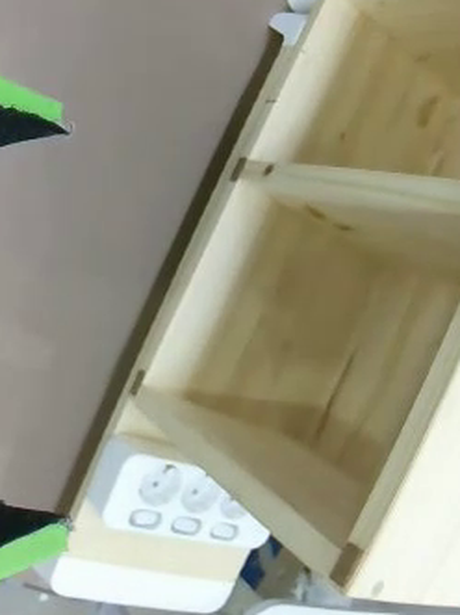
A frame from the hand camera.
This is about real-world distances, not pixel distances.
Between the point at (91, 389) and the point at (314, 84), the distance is 0.33 m.
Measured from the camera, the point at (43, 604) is 1.64 m away.
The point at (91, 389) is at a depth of 0.58 m.
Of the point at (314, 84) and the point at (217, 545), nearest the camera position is the point at (314, 84).
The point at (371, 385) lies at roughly 0.58 m from the camera.
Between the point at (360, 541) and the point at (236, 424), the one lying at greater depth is the point at (236, 424).
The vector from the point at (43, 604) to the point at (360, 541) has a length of 1.60 m.
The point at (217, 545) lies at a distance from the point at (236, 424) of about 0.16 m.
